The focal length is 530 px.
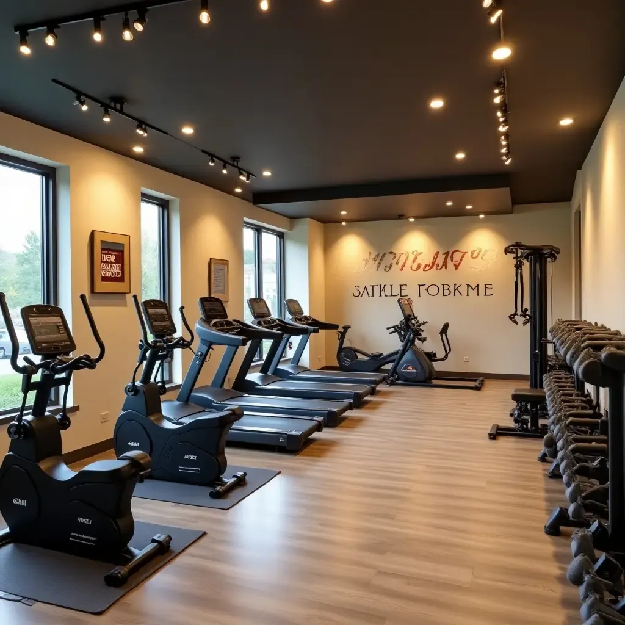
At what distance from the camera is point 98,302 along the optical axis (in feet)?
17.6

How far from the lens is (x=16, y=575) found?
2732 millimetres

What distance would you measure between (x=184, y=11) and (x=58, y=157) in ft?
8.45

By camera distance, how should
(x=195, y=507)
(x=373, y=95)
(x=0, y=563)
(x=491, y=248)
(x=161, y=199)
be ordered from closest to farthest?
(x=0, y=563) → (x=195, y=507) → (x=373, y=95) → (x=161, y=199) → (x=491, y=248)

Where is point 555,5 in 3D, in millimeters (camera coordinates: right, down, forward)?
(1408, -1783, 3053)

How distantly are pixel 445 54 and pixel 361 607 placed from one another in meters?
3.46

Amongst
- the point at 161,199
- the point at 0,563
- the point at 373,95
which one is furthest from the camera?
the point at 161,199

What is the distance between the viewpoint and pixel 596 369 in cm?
233

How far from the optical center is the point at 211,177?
7.02 metres

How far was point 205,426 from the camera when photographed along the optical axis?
398cm

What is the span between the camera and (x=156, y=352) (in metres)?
4.23

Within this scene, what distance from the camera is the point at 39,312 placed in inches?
124

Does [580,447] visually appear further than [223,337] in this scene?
No

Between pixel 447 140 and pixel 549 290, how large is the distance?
4.82 meters

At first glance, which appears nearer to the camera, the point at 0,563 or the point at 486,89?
the point at 0,563

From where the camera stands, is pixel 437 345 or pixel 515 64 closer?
pixel 515 64

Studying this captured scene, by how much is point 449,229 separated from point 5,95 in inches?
296

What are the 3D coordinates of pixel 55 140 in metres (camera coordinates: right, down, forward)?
(-2.41, -1.61, 4.94)

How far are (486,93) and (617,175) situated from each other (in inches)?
50.2

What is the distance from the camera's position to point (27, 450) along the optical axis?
3.01 metres

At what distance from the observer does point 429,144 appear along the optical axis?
571 cm

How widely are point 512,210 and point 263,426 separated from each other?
641 centimetres

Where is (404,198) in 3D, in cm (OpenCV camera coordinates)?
(137, -171, 787)
